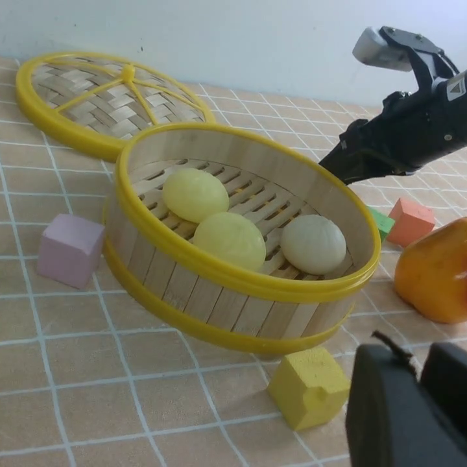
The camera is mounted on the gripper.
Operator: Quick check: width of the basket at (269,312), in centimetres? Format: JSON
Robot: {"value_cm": 18.7}
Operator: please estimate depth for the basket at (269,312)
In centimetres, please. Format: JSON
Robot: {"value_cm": 39.2}
